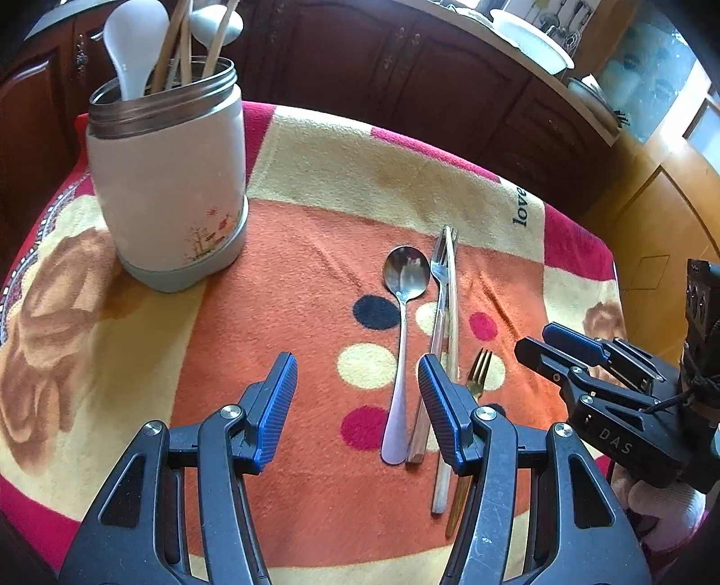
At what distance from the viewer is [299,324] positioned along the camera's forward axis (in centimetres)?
17.8

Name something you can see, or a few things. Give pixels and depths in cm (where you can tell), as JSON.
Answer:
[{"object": "jar", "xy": [169, 180], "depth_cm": 10.1}, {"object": "cloth", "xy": [315, 279], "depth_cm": 19.8}, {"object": "white spoon", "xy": [133, 50]}]

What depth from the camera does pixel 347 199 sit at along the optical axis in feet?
0.775

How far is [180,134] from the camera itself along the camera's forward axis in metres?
0.087

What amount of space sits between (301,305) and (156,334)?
3.97 inches

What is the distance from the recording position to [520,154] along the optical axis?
0.822 m

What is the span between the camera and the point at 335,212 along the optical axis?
23.2cm

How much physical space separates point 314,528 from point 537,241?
364 millimetres

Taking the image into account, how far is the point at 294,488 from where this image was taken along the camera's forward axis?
12.5cm

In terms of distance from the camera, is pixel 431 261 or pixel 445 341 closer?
pixel 445 341

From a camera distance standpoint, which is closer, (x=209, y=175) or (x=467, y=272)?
(x=209, y=175)

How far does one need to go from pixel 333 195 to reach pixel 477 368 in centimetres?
18.9

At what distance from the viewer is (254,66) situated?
61.5 centimetres

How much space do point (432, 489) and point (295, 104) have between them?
3.313 ft

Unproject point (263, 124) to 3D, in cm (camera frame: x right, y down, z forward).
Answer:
(-8.6, -15.7, 21.1)

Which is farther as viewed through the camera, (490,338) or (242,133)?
(490,338)

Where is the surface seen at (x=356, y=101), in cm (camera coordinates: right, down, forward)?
(0.2, -63.1, 74.6)

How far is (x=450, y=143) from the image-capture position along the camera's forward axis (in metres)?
0.848
